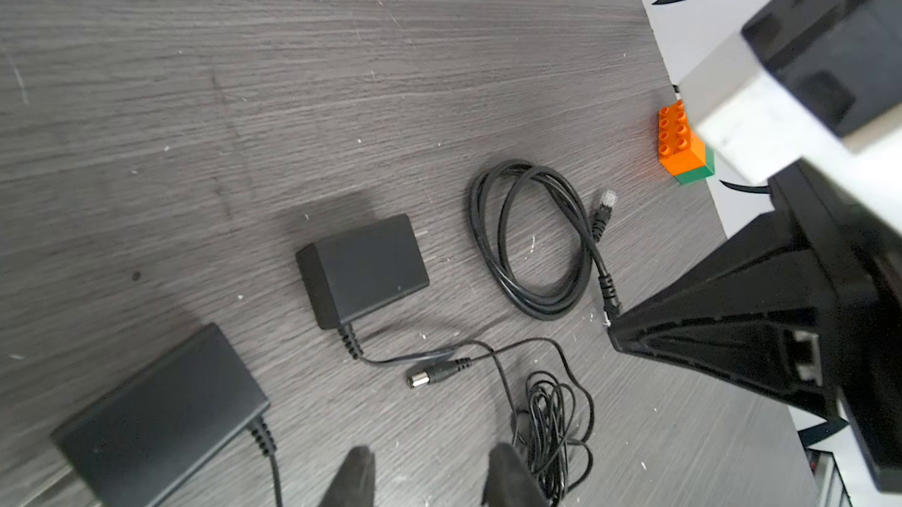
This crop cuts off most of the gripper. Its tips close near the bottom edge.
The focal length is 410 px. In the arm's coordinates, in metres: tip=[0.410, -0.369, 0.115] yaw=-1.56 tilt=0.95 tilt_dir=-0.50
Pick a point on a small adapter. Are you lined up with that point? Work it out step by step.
Small adapter: at (362, 266)
Spot straight below the gripper: (291, 435)
Offset right in the picture ≈ 0.016 m
Offset up in the picture ≈ 0.063 m
Picture right, in the arm's axes = (cos(yaw), sin(yaw)) = (cos(-1.56), sin(-1.56)) = (0.011, -1.000)
Picture up, in the arm's axes = (-sin(yaw), cos(yaw)) = (1.000, 0.011)
Move = offset right × picture right + offset up × picture up = 0.016 × (0.011, -1.000) + 0.063 × (1.000, 0.011) = (0.063, -0.015) m
Target = tip + move = (0.410, -0.369) + (0.063, -0.015) = (0.473, -0.384) m
Distance to move = √(0.063² + (-0.015)²) = 0.065 m
Lined up (within 0.02 m)? 0.065 ≥ 0.02, so no
